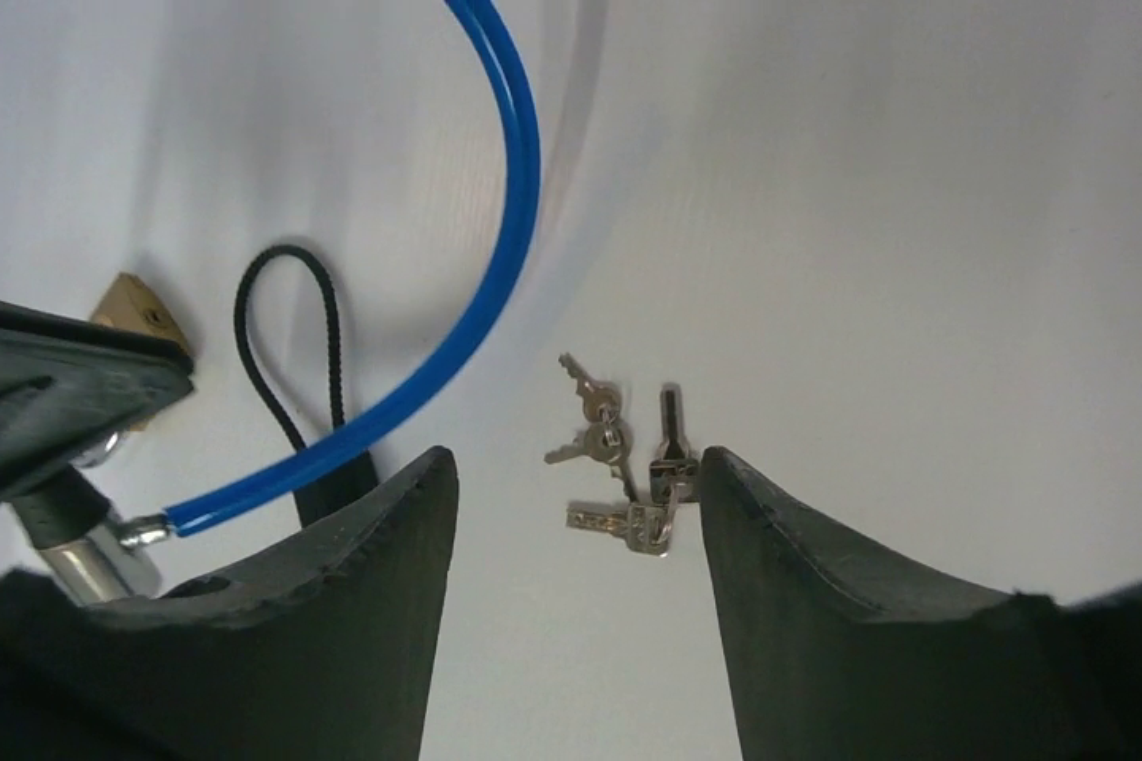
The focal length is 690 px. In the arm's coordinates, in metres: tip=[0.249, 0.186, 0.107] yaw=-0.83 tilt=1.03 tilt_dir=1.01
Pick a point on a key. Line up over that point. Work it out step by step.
Key: at (600, 395)
Spot straight below the gripper: (696, 453)
Offset right in the image ≈ -0.036 m
Offset up in the image ≈ 0.022 m
Image right, in the arm's axes = (cos(yaw), sin(yaw)) = (cos(-0.83), sin(-0.83)) = (0.675, -0.738)
Image up, in the arm's axes = (-sin(yaw), cos(yaw)) = (0.738, 0.675)
Move = offset right × image right + offset up × image up = -0.036 × (0.675, -0.738) + 0.022 × (0.738, 0.675) = (-0.008, 0.041) m
Goal = tip + move = (0.249, 0.186) + (-0.008, 0.041) = (0.241, 0.227) m
Length of the move = √((-0.008)² + 0.041²) = 0.042 m
Lined up before the move (within 0.02 m)? 0.042 ≥ 0.02, so no
